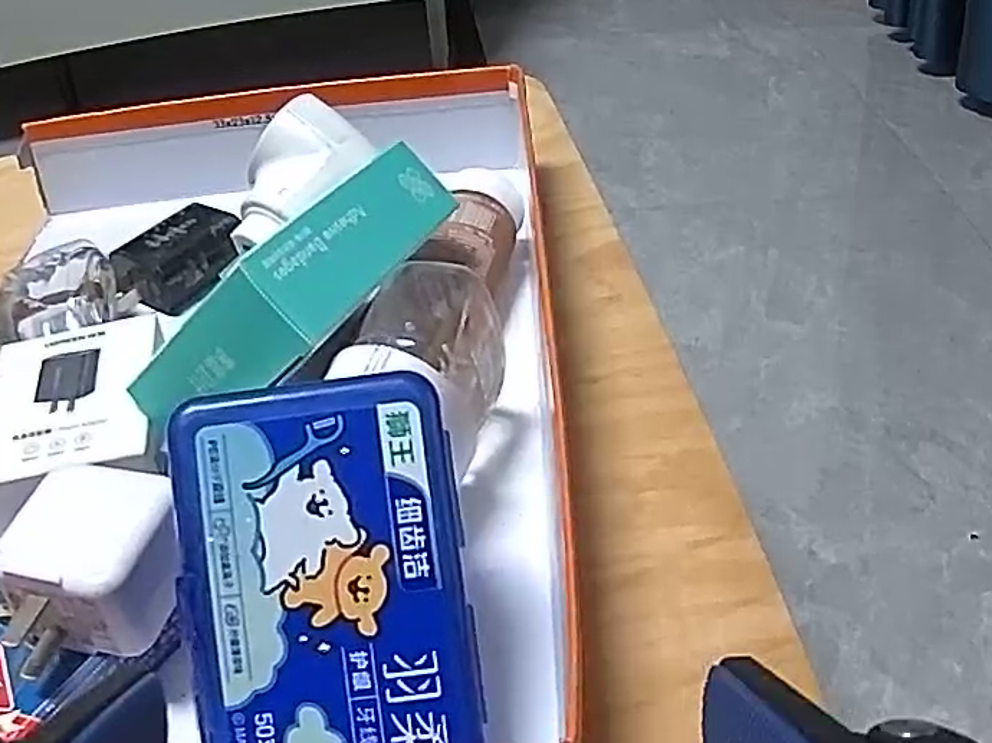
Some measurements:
- What would the teal box at (x=295, y=288) measure tip to tip?
- 12.0 cm.
- Compute the depth of the white charger cube at (x=95, y=546) in camera coordinates.
- 24.8 cm.
- checking depth order, the teal box at (x=295, y=288) or the blue plastic box at (x=327, y=624) nearer the camera?
- The blue plastic box.
- Can you estimate how wide the teal box at (x=295, y=288) actually is?
- 3.1 cm.
- Any idea how far the teal box at (x=295, y=288) is from the blue plastic box at (x=327, y=624)?
- 10.1 cm.
